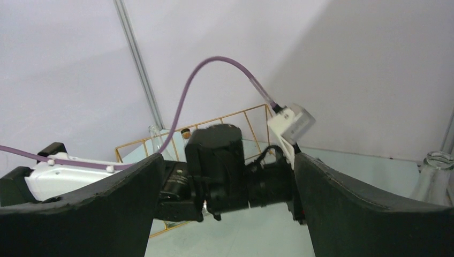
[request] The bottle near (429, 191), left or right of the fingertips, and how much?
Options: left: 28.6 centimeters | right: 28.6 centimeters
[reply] right: 28.6 centimeters
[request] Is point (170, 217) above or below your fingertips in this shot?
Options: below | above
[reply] below
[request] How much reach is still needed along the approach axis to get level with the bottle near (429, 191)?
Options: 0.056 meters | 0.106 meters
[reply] 0.056 meters
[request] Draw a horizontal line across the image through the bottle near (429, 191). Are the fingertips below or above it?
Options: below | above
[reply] above
